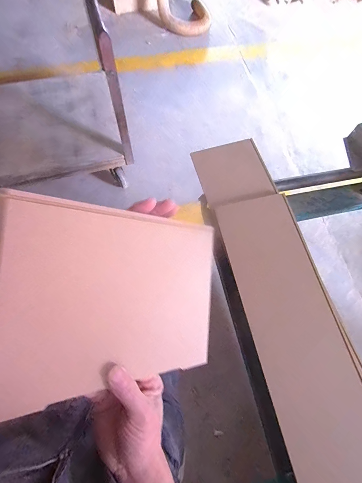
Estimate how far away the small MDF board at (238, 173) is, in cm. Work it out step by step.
Opposite edges: (199, 181), (265, 165)
Actual size ≈ 20.0 cm
Apparent size = √((265 − 199)² + (181 − 165)²) = 68 px
Focal length ≈ 250 px
Distance = focal length × actual size ÷ apparent size = 250 × 20.0 ÷ 68 = 73.5 cm
